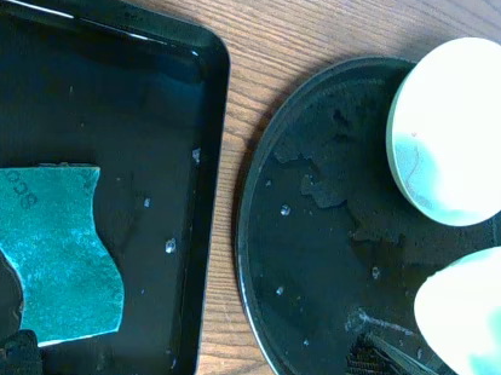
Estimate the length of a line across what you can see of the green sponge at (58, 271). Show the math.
Real size ~ 12.5 cm
Opposite edges: (37, 167), (73, 339)
Size in the image = sqrt((73 - 37)**2 + (339 - 167)**2) = 176 px
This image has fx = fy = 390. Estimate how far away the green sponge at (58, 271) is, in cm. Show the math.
Distance from the camera = focal length * real size / size in the image = 390 * 12.5 / 176 = 27.7 cm
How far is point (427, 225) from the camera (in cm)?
40.9
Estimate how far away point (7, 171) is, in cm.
27.0
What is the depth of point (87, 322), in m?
0.28
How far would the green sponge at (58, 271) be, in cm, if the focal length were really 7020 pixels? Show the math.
Distance from the camera = focal length * real size / size in the image = 7020 * 12.5 / 176 = 498.6 cm
